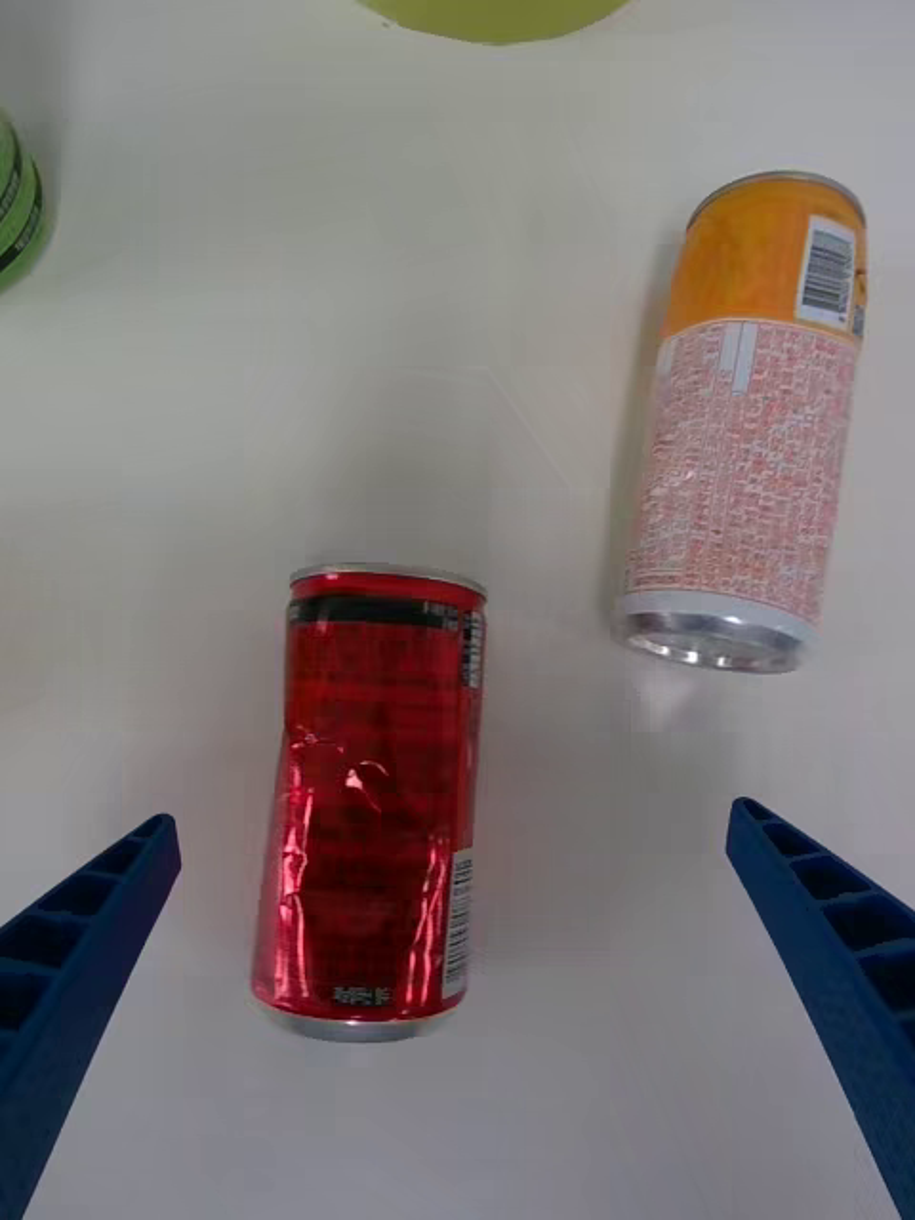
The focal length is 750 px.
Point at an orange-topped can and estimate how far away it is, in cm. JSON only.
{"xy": [750, 454], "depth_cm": 19.2}
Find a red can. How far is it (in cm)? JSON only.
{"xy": [376, 797], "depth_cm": 16.5}
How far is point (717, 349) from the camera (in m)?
0.200
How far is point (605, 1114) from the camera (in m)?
0.205
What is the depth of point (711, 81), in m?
0.271
